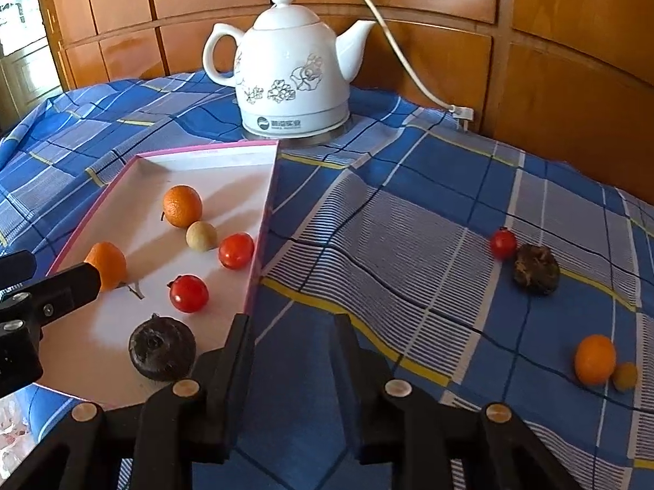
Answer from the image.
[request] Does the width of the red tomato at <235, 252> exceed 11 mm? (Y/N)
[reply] Y
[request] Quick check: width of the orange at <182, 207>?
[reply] 37 mm
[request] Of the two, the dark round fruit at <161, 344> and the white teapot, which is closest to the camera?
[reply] the dark round fruit
